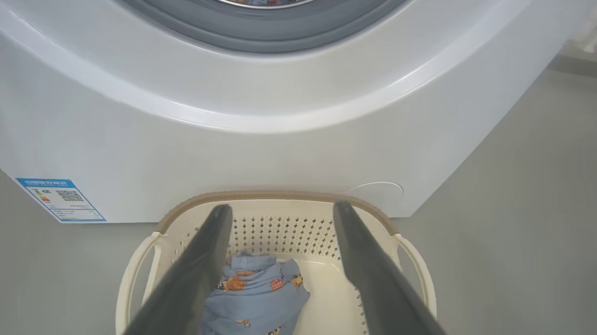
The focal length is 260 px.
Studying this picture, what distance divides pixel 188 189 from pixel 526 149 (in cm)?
87.3

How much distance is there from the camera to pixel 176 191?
0.346 metres

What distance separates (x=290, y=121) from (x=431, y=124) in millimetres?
163

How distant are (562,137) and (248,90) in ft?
3.344

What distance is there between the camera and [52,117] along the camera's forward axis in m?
0.237

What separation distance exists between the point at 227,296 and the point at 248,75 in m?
0.255

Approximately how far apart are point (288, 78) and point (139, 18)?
0.134 m

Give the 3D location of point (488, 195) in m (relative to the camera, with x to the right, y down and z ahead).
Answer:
(0.425, 0.064, 0.583)

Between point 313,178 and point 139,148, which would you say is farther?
point 313,178

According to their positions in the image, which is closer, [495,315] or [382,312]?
[382,312]

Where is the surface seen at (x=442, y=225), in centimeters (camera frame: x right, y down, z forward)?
(28.0, 11.4, 50.7)

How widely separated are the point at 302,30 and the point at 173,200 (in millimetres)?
277

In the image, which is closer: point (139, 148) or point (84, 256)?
point (139, 148)

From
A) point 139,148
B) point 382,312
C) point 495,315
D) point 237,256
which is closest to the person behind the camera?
point 382,312

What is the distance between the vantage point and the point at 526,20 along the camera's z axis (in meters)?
0.224

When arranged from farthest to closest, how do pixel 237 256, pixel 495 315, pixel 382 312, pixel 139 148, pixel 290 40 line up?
1. pixel 495 315
2. pixel 237 256
3. pixel 139 148
4. pixel 290 40
5. pixel 382 312

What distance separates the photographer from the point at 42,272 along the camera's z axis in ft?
1.132

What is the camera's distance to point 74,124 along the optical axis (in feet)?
0.809

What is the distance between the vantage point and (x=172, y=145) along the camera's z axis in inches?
11.16

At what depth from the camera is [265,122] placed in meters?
0.286

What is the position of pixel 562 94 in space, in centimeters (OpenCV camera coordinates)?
(102.6, -28.8, 101.0)

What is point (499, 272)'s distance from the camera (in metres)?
0.457

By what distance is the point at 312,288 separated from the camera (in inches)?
15.37
